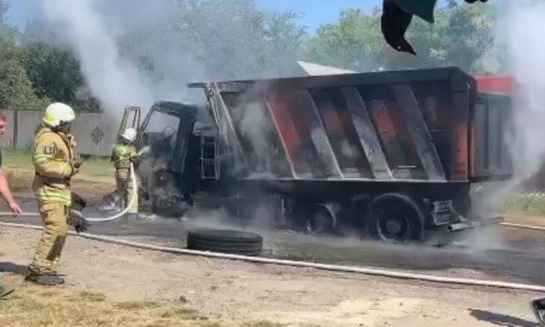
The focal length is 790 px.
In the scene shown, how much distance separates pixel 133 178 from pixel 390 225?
198 inches

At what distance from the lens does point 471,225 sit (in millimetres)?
12383

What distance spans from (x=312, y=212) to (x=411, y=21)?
1118 centimetres

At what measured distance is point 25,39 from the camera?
3766cm

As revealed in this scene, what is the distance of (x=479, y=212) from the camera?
12.7m

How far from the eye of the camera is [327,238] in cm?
1305

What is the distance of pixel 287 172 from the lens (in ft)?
43.9

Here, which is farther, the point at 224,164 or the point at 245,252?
the point at 224,164

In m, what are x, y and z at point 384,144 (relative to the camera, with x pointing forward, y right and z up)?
(12.43, 1.76, 0.29)

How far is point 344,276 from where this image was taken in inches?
337

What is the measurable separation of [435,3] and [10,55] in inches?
1593

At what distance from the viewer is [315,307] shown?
694 centimetres

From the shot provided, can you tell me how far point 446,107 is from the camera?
466 inches

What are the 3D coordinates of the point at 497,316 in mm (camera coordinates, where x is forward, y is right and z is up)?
(6766, 1925, -1308)

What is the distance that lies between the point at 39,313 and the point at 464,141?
7.32m

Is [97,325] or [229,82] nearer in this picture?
[97,325]

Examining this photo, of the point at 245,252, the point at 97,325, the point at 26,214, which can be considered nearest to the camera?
the point at 97,325

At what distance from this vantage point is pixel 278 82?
1341 cm

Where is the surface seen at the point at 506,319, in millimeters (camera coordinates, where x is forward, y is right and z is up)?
(6672, 1973, -1313)

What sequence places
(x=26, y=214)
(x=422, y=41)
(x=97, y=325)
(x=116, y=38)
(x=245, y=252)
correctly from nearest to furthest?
1. (x=97, y=325)
2. (x=245, y=252)
3. (x=26, y=214)
4. (x=116, y=38)
5. (x=422, y=41)

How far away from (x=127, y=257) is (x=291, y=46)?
31.1 m

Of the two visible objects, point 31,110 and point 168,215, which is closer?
point 168,215

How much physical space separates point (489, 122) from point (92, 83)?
40.6 ft
